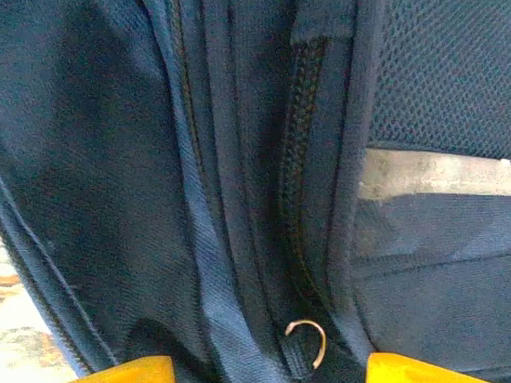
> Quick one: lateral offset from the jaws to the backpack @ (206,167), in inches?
It's 0.5 in left.
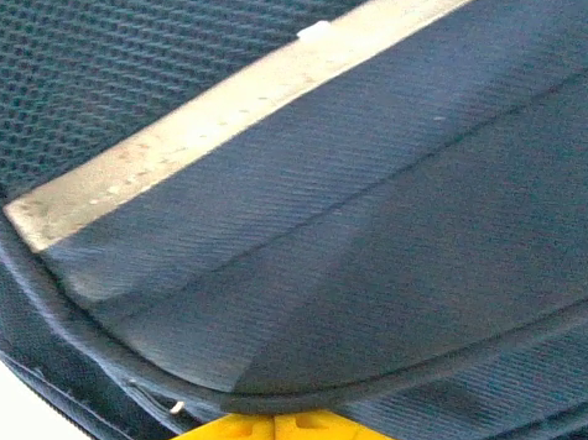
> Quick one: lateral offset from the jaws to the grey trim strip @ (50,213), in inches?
It's 1.3 in left.
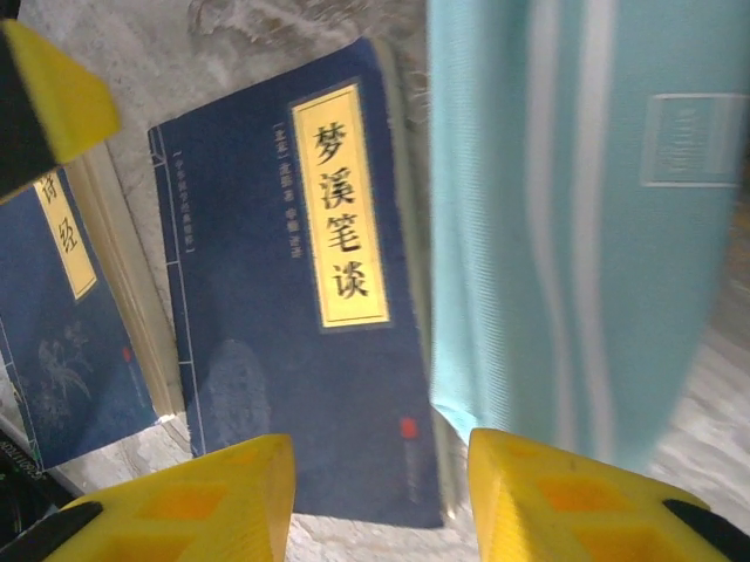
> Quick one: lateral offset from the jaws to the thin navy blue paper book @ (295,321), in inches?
It's 1.4 in left.
